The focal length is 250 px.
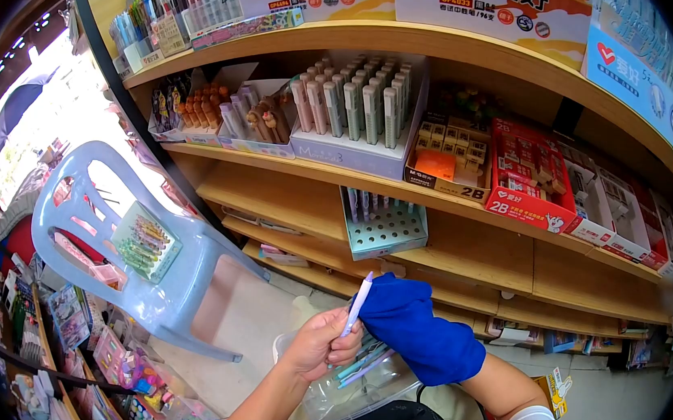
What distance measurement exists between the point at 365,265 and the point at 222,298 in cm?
73.6

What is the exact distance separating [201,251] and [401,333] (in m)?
0.59

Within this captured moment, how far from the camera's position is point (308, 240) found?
734mm

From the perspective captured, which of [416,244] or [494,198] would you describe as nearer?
[494,198]

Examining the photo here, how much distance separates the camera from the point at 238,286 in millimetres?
1019

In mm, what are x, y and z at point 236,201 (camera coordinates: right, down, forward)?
(-267, -23, 630)

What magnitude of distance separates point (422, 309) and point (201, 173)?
70.3cm

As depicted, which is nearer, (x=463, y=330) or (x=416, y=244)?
(x=463, y=330)

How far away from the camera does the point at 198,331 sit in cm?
96.4

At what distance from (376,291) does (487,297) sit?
0.47 m

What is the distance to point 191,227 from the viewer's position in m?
0.67

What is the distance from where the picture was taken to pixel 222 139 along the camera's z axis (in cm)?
40.2

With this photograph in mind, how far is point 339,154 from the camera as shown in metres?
0.32

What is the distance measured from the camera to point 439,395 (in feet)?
1.05

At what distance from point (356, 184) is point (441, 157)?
0.12 metres

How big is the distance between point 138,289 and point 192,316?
10.16 inches

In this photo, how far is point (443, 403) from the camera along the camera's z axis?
312 mm

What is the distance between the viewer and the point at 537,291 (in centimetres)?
37.2

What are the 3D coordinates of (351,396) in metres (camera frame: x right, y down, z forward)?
(0.027, 0.343, 0.365)

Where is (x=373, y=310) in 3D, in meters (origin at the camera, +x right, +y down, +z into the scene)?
(0.041, 0.112, 0.259)
